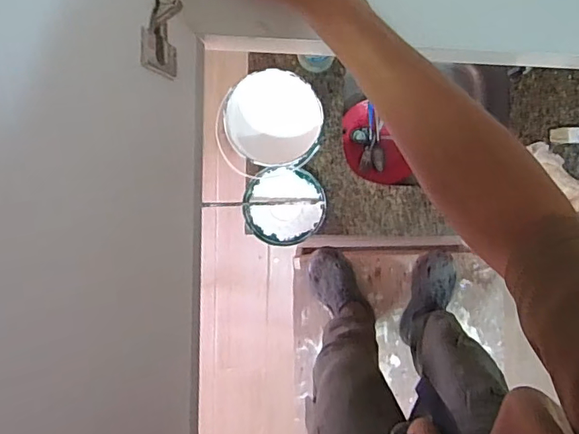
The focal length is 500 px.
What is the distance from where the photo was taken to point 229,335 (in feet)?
6.89

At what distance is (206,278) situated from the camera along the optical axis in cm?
206.6

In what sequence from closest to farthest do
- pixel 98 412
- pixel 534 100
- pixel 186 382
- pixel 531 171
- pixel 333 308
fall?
pixel 531 171
pixel 98 412
pixel 186 382
pixel 534 100
pixel 333 308

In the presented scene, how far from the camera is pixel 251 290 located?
6.926ft

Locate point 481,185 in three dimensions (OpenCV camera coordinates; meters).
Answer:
(0.128, -0.021, 0.315)

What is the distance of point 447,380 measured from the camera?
0.80 m

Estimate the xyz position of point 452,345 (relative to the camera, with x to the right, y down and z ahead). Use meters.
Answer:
(0.293, 0.226, 0.876)

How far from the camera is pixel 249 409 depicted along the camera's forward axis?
2150mm

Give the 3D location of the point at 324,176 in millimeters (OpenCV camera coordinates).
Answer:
(82, -91, 1094)

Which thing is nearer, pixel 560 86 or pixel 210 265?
pixel 560 86

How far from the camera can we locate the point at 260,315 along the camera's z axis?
2131 millimetres

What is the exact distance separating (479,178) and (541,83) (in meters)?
0.90

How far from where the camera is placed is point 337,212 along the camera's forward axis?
1.10 meters

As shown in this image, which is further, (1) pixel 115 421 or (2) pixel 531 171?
(1) pixel 115 421

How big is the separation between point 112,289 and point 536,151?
99.1 centimetres

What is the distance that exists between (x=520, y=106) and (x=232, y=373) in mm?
1547

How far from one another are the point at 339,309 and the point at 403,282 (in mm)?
206

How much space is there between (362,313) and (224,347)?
894 mm

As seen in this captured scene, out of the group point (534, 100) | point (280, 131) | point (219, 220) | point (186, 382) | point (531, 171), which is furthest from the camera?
point (219, 220)

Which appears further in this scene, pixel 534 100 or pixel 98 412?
pixel 534 100

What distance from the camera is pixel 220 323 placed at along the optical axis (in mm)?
2082

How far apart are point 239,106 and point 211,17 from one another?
1.780 feet

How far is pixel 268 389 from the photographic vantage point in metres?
2.17
